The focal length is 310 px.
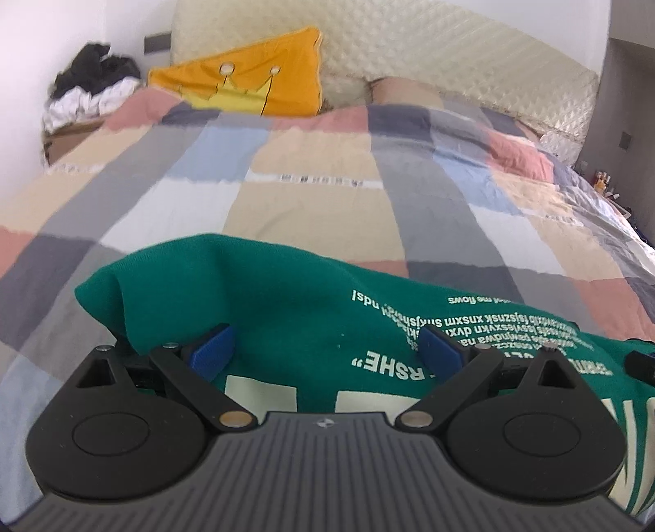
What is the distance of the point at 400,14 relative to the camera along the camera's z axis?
794mm

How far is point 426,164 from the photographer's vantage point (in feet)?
2.08

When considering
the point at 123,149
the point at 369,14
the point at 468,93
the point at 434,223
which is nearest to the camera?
the point at 434,223

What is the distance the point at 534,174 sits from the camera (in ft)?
2.31

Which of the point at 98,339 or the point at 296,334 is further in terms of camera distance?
the point at 98,339

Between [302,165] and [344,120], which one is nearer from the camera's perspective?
[302,165]

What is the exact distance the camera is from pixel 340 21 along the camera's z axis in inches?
32.35

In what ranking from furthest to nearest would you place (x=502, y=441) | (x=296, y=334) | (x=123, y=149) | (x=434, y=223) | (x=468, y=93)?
1. (x=468, y=93)
2. (x=123, y=149)
3. (x=434, y=223)
4. (x=296, y=334)
5. (x=502, y=441)

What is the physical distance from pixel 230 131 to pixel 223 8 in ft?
2.16

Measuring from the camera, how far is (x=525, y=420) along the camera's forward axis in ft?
0.17

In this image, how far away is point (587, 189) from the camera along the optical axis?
0.73 meters

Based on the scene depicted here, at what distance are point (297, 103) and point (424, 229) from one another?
62.0 cm

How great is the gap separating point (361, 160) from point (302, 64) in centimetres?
48.5

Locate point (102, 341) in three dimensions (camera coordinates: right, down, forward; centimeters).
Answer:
(-21.0, 7.7, 22.2)

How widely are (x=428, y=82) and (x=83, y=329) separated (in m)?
1.15

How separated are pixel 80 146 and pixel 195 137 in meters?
0.34

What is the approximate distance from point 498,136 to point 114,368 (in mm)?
918

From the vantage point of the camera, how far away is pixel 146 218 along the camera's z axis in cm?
37.9

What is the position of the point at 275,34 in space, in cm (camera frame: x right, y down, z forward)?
(-18.2, -78.1, 85.3)

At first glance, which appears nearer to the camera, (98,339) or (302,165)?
(98,339)

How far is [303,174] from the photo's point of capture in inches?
20.86

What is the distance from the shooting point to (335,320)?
0.457 feet

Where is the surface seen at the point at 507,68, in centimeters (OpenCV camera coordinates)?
(67.2, -71.1, 83.9)
